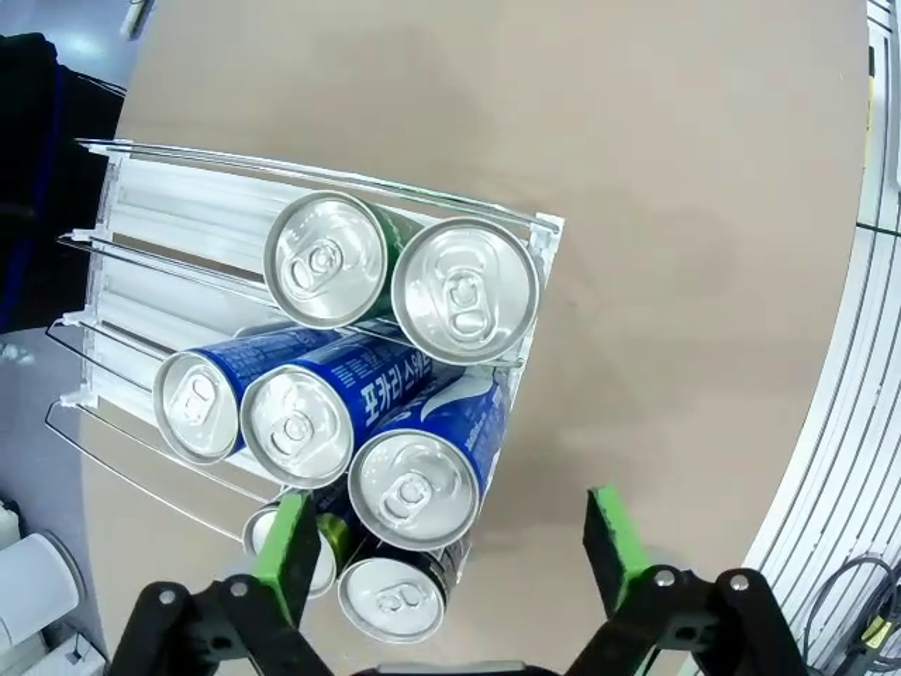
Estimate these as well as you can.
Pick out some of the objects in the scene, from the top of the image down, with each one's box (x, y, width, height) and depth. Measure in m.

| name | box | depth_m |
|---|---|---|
| white wire can rack | [45, 139, 520, 402] | 0.349 |
| green soda can | [263, 192, 159, 136] | 0.183 |
| blue soda can | [239, 325, 193, 164] | 0.193 |
| blue soda can | [153, 327, 188, 138] | 0.205 |
| blue soda can | [348, 368, 162, 183] | 0.187 |
| green soda can | [242, 477, 125, 122] | 0.227 |

